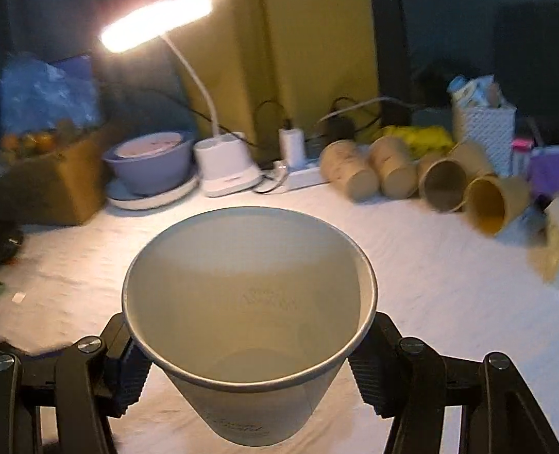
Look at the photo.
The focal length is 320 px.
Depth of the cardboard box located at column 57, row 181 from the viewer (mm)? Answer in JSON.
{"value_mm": 404}
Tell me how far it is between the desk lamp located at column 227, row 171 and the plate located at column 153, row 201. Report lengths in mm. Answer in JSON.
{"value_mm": 139}
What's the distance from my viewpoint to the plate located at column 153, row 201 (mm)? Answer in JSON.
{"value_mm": 472}
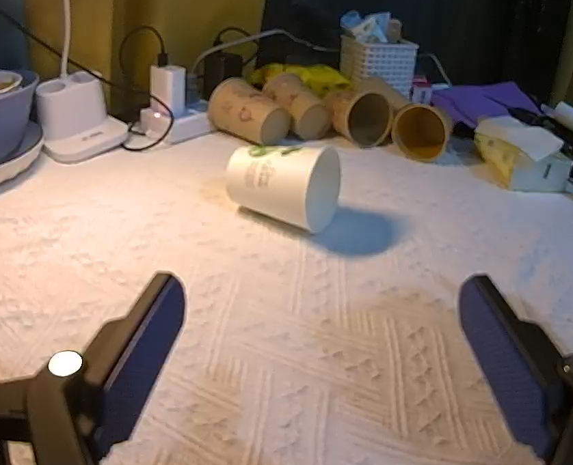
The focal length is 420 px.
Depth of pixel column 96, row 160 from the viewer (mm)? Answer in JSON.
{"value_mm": 427}
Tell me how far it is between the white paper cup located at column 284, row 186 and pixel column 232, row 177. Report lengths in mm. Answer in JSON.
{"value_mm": 52}
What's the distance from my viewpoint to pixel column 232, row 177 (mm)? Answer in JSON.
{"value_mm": 346}
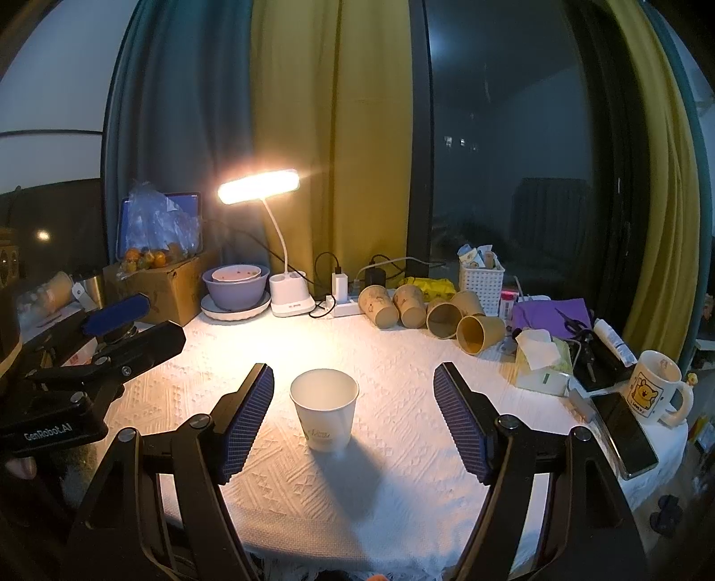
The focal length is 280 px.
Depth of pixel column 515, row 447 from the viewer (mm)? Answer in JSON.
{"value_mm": 59}
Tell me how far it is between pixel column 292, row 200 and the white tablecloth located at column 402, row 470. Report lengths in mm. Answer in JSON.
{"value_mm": 546}
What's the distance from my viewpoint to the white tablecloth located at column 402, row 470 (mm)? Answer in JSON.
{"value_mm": 247}
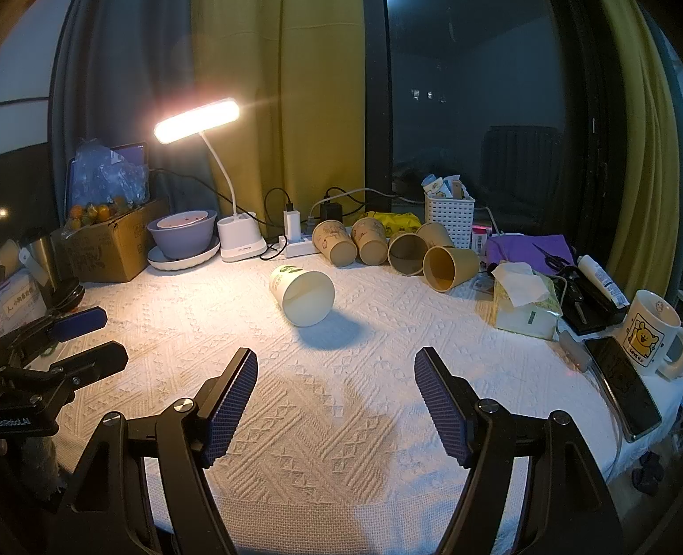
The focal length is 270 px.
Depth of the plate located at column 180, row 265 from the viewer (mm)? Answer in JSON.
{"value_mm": 472}
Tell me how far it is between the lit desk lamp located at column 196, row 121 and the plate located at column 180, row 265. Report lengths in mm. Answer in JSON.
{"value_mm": 277}
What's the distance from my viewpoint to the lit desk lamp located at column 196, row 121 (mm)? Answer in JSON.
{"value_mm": 348}
